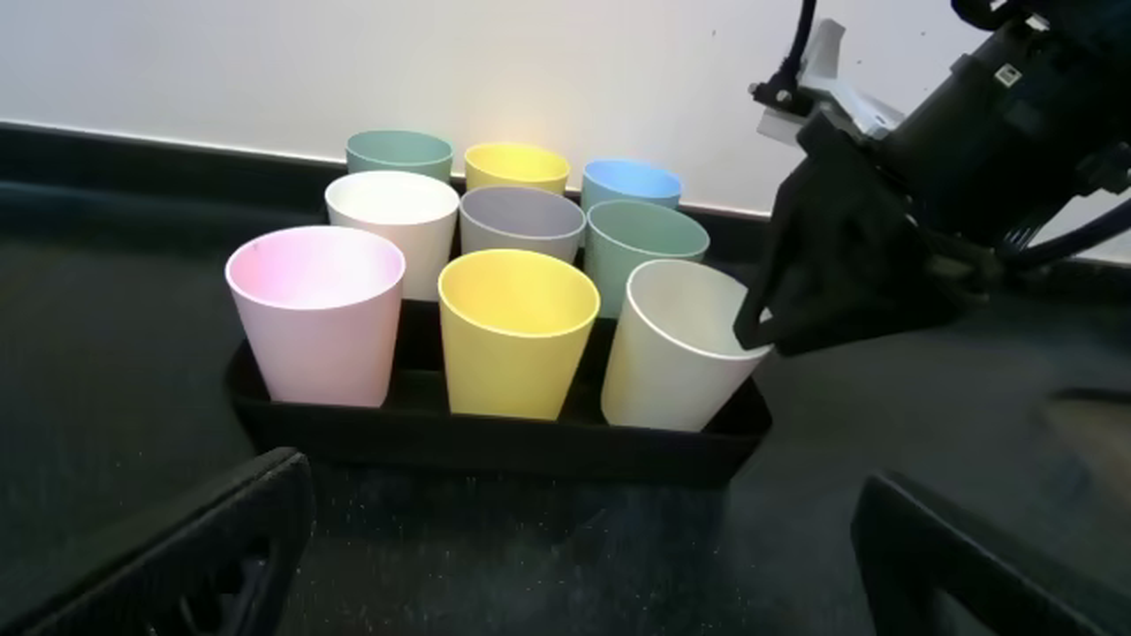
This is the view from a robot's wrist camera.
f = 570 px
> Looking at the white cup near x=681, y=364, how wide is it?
Probably around 6.5 centimeters.
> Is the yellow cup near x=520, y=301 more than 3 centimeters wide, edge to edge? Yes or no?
yes
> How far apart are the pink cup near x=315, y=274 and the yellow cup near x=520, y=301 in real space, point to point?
Around 10.3 centimeters, point to point.
